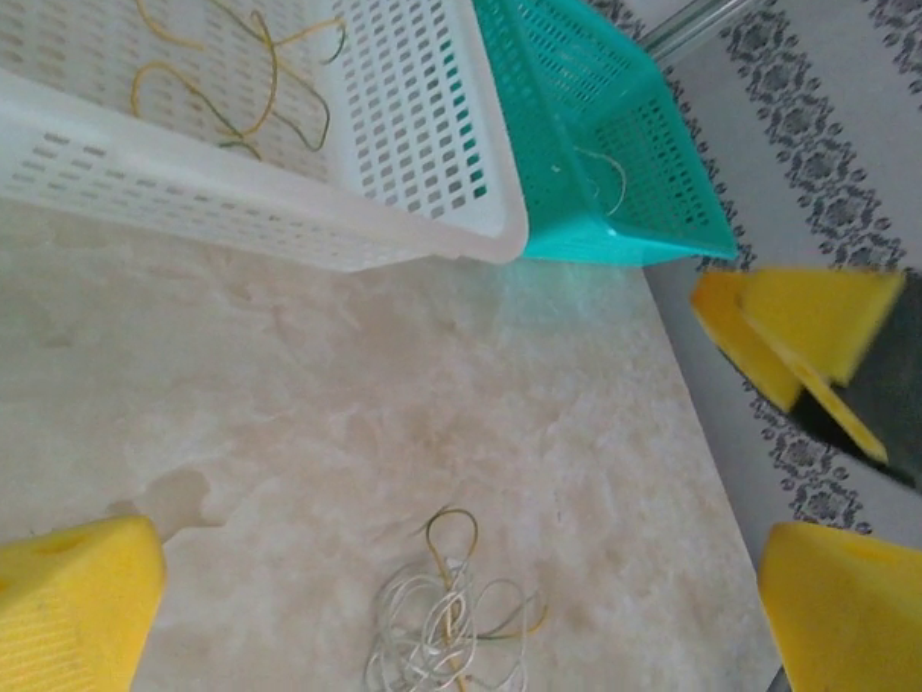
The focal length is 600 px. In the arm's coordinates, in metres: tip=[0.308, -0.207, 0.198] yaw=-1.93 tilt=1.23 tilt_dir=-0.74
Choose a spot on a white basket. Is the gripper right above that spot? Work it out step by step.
White basket: at (413, 175)
Where the gripper would land: (61, 648)
Offset right in the picture ≈ 0.082 m
Offset up in the picture ≈ 0.249 m
Picture right, in the arm's axes = (cos(yaw), sin(yaw)) = (cos(-1.93), sin(-1.93)) = (-0.352, -0.936)
Picture up, in the arm's axes = (-sin(yaw), cos(yaw)) = (0.936, -0.352)
Move = offset right × picture right + offset up × picture up = 0.082 × (-0.352, -0.936) + 0.249 × (0.936, -0.352) = (0.204, -0.164) m
Goal = tip + move = (0.308, -0.207) + (0.204, -0.164) = (0.512, -0.371) m
Length of the move = √(0.204² + (-0.164)²) = 0.262 m
Lined up (within 0.02 m)? 0.262 ≥ 0.02, so no
